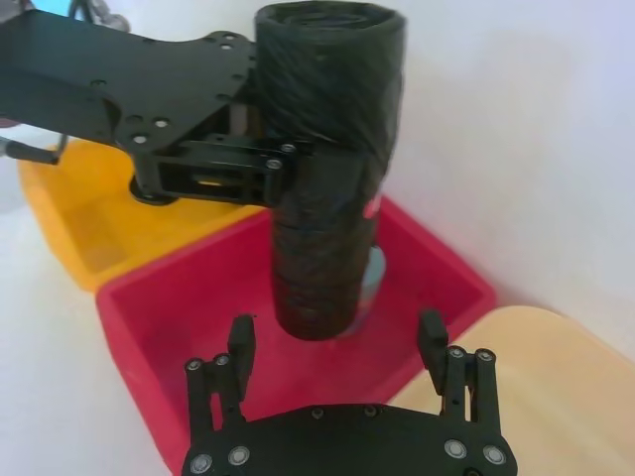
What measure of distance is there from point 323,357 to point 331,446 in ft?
0.725

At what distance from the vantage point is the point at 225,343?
0.318 m

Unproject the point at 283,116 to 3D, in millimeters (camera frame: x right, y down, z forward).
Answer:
(-12, -42, 134)

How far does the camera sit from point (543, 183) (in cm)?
24.7

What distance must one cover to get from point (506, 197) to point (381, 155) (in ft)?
0.537

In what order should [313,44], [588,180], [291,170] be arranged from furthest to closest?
1. [588,180]
2. [291,170]
3. [313,44]

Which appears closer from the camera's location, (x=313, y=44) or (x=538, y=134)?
(x=313, y=44)

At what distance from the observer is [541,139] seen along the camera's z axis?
236mm

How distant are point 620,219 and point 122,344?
306mm

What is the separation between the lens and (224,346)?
1.039 ft

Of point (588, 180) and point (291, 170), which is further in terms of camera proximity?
point (588, 180)

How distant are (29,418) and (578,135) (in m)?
0.406

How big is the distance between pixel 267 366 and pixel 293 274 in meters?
0.159

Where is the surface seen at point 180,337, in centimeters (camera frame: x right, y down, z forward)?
(-11.4, 8.2, 31.9)

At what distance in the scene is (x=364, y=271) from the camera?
189 millimetres

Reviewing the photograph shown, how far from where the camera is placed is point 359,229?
16.2cm

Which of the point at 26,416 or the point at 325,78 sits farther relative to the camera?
the point at 26,416

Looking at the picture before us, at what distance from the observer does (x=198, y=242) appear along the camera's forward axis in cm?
30.0

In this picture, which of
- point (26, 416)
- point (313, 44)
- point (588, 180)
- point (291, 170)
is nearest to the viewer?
point (313, 44)

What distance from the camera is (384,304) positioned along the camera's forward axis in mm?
352

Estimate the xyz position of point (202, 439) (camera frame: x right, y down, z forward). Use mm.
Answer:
(-31, 53, 102)

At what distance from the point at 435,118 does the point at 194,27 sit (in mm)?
338

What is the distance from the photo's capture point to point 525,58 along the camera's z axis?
0.223 meters
